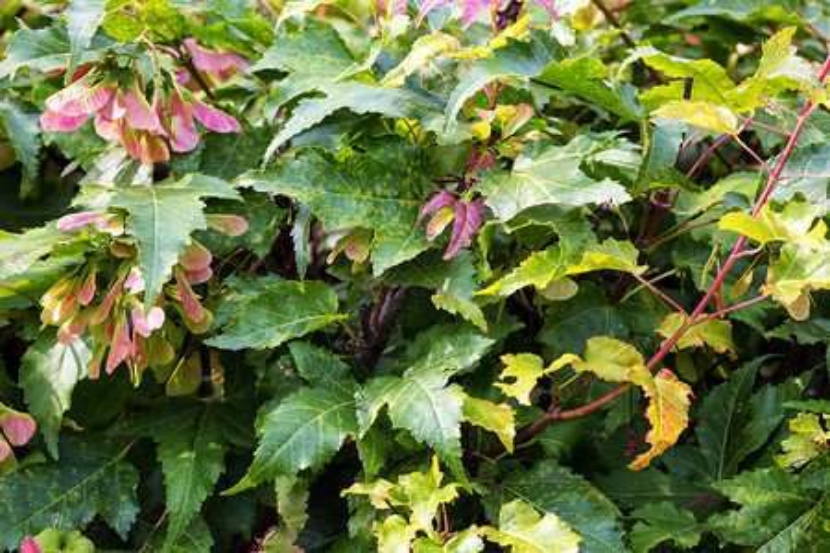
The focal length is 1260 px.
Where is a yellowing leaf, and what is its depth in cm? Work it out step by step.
Location: (661, 411)
Edges: (648, 465), (664, 369)
Apparent size = √((664 - 648)² + (465 - 369)²) = 97 px
Physical size ≈ 4.2 cm
Depth = focal length × physical size / apparent size = 1260 × 4.2 / 97 = 54.6 cm
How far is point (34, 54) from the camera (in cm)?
61.6
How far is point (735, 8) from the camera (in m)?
0.748
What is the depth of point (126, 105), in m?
0.592
